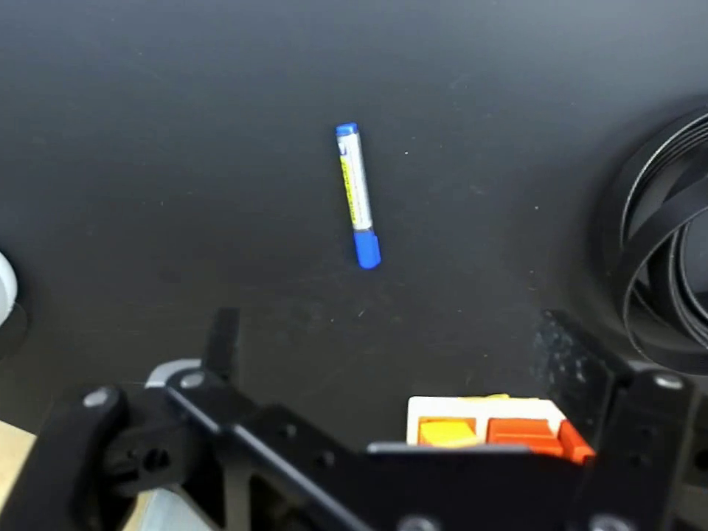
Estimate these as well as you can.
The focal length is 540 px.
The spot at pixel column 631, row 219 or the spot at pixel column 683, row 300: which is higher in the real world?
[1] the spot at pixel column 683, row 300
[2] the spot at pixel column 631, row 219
1
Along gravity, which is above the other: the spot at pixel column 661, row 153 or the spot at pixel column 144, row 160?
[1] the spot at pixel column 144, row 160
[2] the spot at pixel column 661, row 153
2
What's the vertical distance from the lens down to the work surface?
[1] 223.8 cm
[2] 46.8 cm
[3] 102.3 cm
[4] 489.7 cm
2
